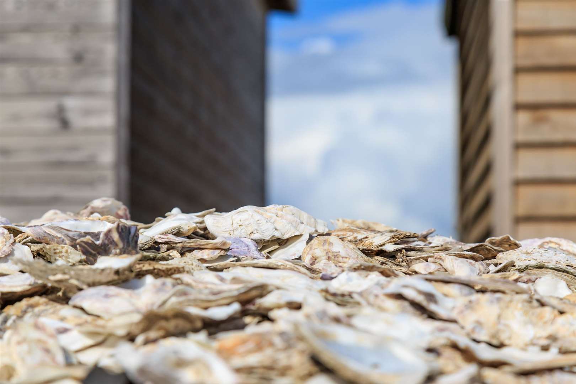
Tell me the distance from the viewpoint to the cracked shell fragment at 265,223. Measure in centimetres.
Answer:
71.4 centimetres
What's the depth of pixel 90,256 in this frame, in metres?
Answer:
0.670 metres
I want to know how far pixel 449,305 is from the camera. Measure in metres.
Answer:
0.624 metres
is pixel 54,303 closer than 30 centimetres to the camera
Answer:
no
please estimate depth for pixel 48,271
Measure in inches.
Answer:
24.8 inches
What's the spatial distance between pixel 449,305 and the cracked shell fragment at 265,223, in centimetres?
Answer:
16.7 centimetres
